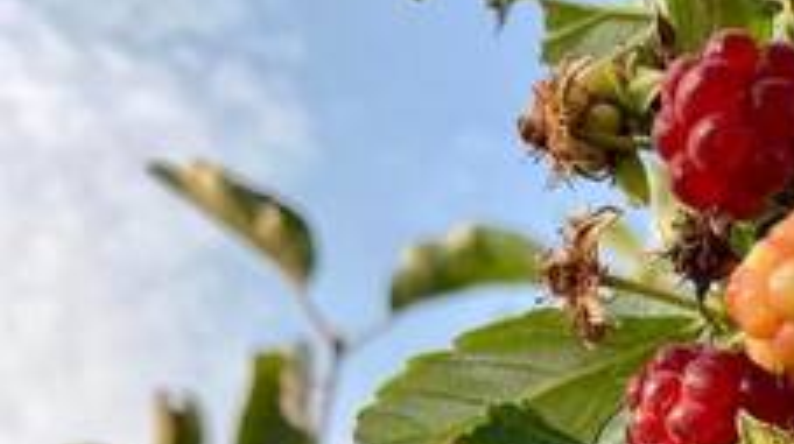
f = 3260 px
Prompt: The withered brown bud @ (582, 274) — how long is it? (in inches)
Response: 0.6

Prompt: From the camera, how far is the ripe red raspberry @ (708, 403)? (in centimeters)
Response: 34.4

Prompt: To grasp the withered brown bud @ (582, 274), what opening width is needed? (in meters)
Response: 0.007

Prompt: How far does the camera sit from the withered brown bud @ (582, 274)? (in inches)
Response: 14.8

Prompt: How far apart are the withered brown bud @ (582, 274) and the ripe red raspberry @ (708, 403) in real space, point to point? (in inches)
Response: 1.5

